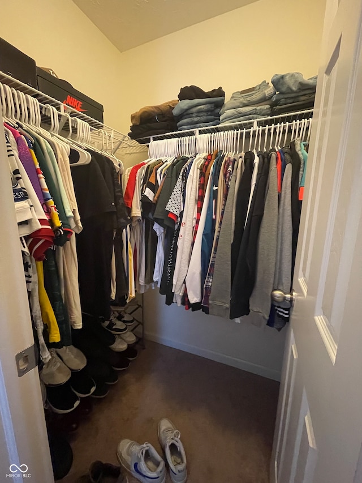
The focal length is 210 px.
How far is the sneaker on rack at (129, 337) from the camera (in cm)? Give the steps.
Opposite edges: (124, 332), (134, 343)
Real span across the view: about 12.3 cm
Apparent span = sqrt((134 - 124)^2 + (343 - 332)^2) = 15 px
Distance from the camera = focal length * real span / apparent span = 210 * 12.3 / 15 = 172.2 cm
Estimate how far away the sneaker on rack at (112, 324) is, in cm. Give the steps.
Opposite edges: (102, 319), (120, 334)
Real span across the view: about 19.1 cm
Apparent span = sqrt((120 - 102)^2 + (334 - 319)^2) = 23 px
Distance from the camera = focal length * real span / apparent span = 210 * 19.1 / 23 = 174.4 cm
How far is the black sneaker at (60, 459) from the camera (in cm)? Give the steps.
Opposite edges: (51, 432), (58, 480)
Real span across the view: about 24.3 cm
Apparent span = sqrt((58 - 51)^2 + (480 - 432)^2) = 49 px
Distance from the camera = focal length * real span / apparent span = 210 * 24.3 / 49 = 104.1 cm
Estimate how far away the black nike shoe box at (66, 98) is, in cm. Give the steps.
Opposite edges: (36, 77), (103, 112)
Real span across the view: about 40.1 cm
Apparent span = sqrt((103 - 36)^2 + (112 - 77)^2) = 76 px
Distance from the camera = focal length * real span / apparent span = 210 * 40.1 / 76 = 110.8 cm
